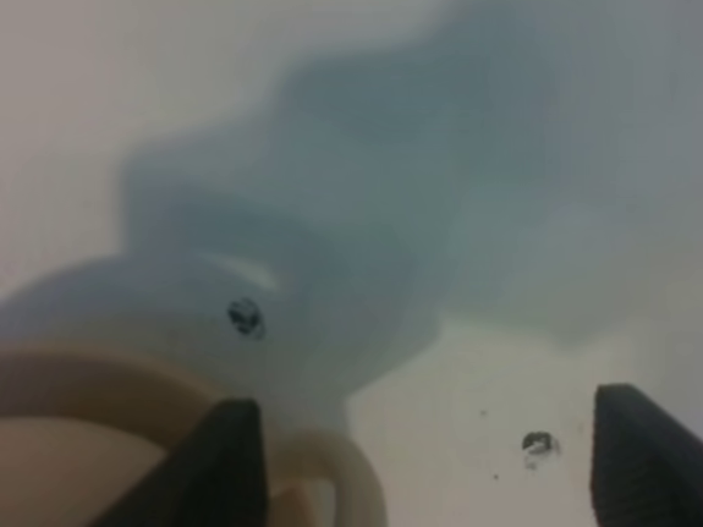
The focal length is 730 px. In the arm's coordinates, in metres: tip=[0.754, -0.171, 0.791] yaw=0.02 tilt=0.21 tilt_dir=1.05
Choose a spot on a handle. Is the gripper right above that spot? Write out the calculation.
Handle: pixel (349, 478)
Spot straight below the gripper: (391, 344)
Offset right in the picture ~ -0.010 m
Offset up in the picture ~ -0.030 m
Picture right, in the arm's axes = (cos(yaw), sin(yaw)) = (cos(0.02), sin(0.02)) = (1.000, 0.020)
Picture up, in the arm's axes = (-sin(yaw), cos(yaw)) = (-0.020, 1.000)
Move = offset right * picture right + offset up * picture up = -0.010 * (1.000, 0.020) + (-0.030) * (-0.020, 1.000) = (-0.009, -0.030) m
Goal = tip + move = (0.754, -0.171) + (-0.009, -0.030) = (0.745, -0.201) m
Distance to move = sqrt((-0.009)**2 + (-0.030)**2) = 0.031 m
Lined up (within 0.02 m)? 0.031 >= 0.02, so no
